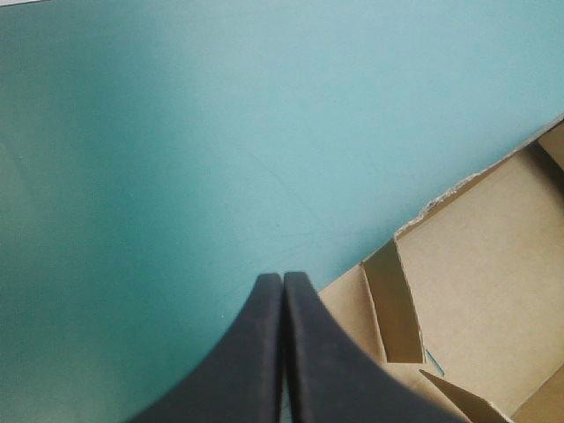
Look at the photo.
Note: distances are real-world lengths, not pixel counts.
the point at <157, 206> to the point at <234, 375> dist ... 37cm
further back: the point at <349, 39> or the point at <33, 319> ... the point at <349, 39>
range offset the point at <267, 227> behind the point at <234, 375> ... 35cm
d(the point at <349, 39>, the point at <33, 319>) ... 43cm
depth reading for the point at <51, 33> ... 47cm
